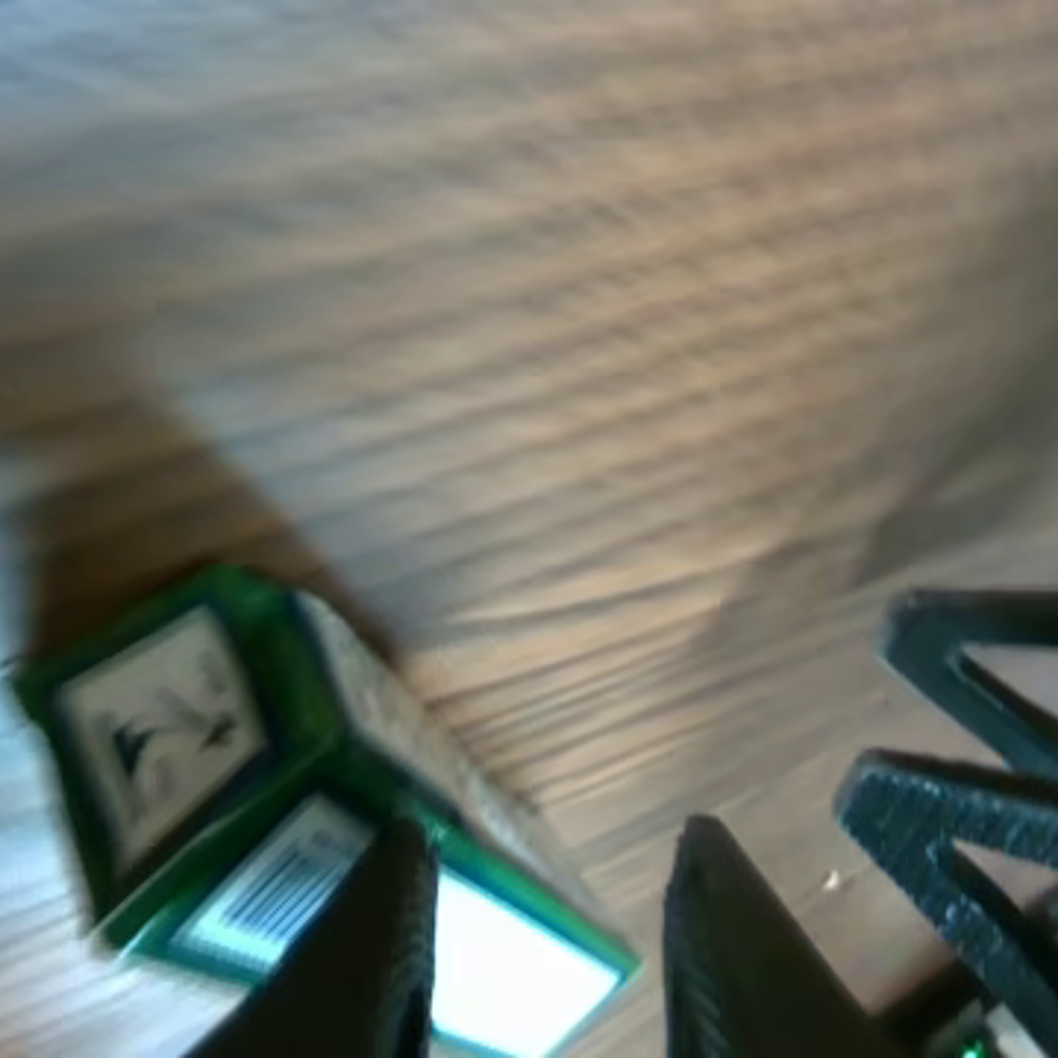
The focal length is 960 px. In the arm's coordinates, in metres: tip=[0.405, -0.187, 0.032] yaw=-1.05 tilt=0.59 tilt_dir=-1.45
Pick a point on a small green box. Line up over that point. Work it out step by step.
Small green box: pixel (242, 736)
Where the gripper would land: (420, 712)
Offset right in the picture ≈ -0.019 m
Offset up in the picture ≈ 0.015 m, after correcting for the viewing angle (in raw pixels, the point is below the landing spot)
Picture right, in the arm's axes = (cos(yaw), sin(yaw)) = (cos(-1.05), sin(-1.05)) = (0.498, -0.867)
Picture up, in the arm's axes = (-sin(yaw), cos(yaw)) = (0.867, 0.498)
Move = offset right × picture right + offset up × picture up = -0.019 × (0.498, -0.867) + 0.015 × (0.867, 0.498) = (0.004, 0.024) m
Goal = tip + move = (0.405, -0.187) + (0.004, 0.024) = (0.409, -0.163) m
Length of the move = √(0.004² + 0.024²) = 0.024 m
Lined up to begin with (within 0.02 m)? 0.024 ≥ 0.02, so no
